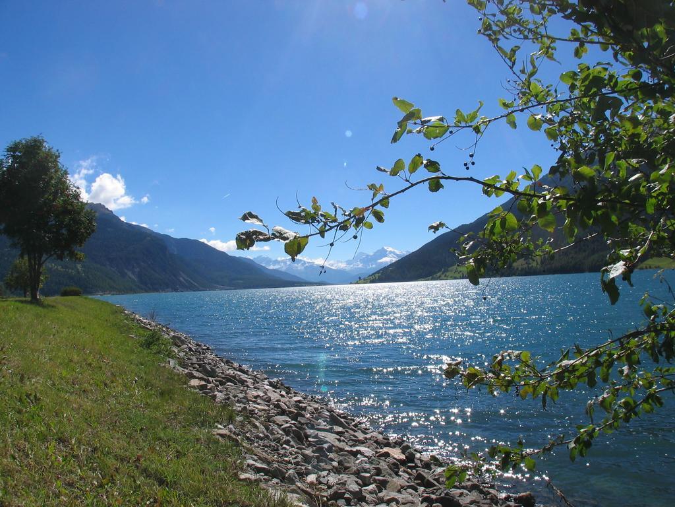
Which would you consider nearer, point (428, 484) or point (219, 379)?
point (428, 484)

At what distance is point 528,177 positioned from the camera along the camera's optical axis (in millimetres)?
2693

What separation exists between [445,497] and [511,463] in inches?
318

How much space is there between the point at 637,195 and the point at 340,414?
19.0 metres

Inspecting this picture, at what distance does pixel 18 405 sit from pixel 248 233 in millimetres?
9697

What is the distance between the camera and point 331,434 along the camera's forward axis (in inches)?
580

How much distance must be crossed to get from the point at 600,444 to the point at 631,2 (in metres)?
18.9

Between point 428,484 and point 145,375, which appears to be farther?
point 145,375

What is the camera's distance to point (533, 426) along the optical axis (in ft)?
60.5

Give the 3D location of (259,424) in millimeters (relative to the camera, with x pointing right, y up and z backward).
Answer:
(-2434, -5330, -12805)

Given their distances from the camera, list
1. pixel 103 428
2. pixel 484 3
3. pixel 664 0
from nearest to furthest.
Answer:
1. pixel 664 0
2. pixel 484 3
3. pixel 103 428

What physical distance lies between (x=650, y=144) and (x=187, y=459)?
8.70 m

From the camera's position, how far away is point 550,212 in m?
2.52

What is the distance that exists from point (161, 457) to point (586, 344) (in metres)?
42.9

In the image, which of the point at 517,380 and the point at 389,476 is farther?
the point at 389,476

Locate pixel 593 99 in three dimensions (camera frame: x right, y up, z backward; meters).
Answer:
(2.11, 1.27, -3.39)

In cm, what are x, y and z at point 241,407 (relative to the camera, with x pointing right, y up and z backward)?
(-342, -548, -1463)

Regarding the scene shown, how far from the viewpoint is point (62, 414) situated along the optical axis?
8.84 m

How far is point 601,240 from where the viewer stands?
12.2ft

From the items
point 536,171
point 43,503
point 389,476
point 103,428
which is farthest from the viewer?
point 389,476

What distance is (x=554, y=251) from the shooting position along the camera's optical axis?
403 centimetres

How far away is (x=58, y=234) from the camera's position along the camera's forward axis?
35.5m

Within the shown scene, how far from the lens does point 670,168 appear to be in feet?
6.79
